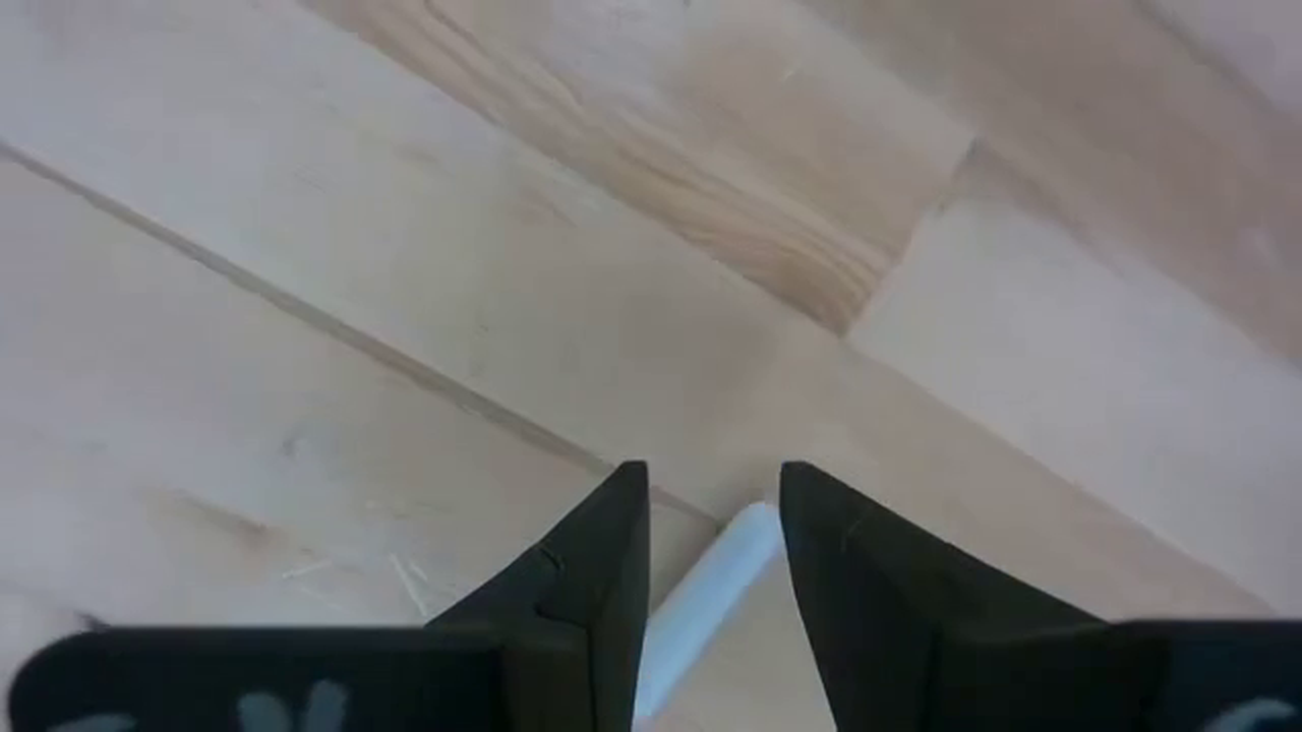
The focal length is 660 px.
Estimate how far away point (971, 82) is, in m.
0.117
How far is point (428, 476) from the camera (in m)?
0.125
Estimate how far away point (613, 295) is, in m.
0.120
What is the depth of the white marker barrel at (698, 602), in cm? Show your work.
True size ≈ 1.3 cm
Endpoints: (676, 586), (723, 622)
Apparent size = sqrt((723 - 676)^2 + (622 - 586)^2) = 59 px
Distance from the camera = focal length * true size / apparent size = 660 * 1.3 / 59 = 14.5 cm
